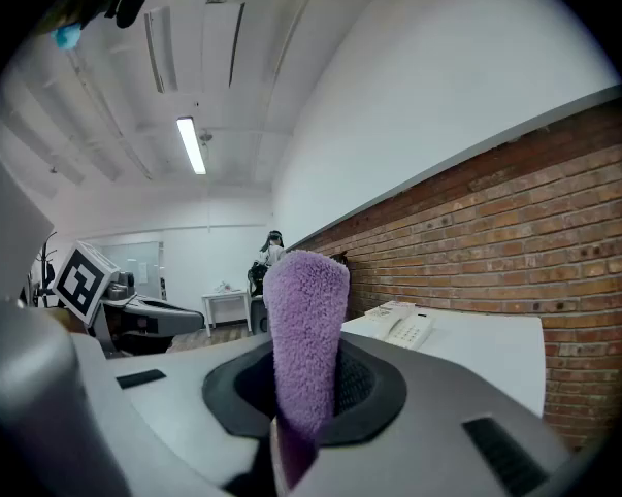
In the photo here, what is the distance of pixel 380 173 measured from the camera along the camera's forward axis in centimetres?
82.7

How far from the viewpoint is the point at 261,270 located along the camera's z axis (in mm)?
1587

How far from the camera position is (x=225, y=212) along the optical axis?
323.3 cm

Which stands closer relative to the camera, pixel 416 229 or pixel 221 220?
pixel 416 229

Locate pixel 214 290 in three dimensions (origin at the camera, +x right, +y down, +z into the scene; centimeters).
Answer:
(-205.1, 87.7, 291.2)

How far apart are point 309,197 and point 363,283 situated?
109.4cm

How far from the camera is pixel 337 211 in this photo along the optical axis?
1.260 m

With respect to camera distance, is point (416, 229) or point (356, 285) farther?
point (356, 285)

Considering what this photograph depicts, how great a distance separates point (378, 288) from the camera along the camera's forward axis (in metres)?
1.076

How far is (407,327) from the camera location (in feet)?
1.601

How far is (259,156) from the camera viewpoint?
2.646 metres

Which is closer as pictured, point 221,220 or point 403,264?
point 403,264

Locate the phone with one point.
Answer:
(401, 325)

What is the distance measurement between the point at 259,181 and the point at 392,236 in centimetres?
348.7

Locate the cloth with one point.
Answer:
(306,335)

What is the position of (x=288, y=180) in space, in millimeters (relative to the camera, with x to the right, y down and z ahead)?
(-370, -1115, 2441)

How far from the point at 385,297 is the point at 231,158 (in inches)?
128.76

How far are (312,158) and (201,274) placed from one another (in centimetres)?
307.1

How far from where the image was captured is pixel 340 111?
105.6cm
